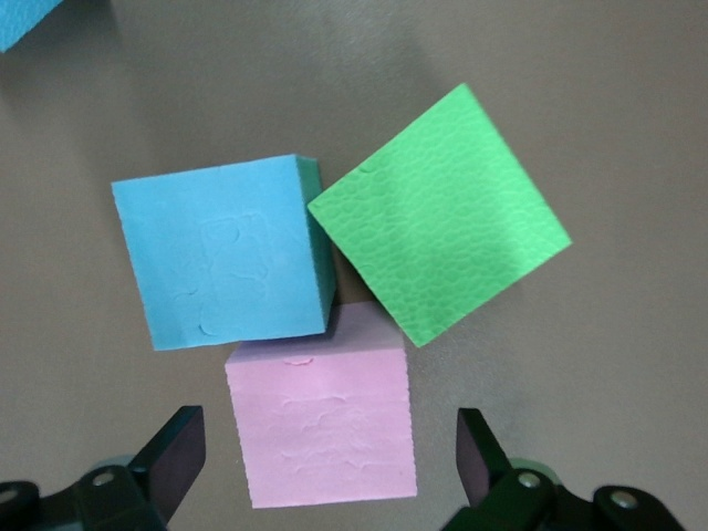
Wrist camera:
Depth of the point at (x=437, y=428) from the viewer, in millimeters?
218 mm
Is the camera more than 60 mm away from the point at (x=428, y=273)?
yes
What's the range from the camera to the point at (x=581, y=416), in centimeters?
21 cm
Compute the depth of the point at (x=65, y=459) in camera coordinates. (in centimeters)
23 cm
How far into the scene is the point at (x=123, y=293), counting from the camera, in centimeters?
21 cm
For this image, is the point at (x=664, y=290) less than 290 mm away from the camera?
yes
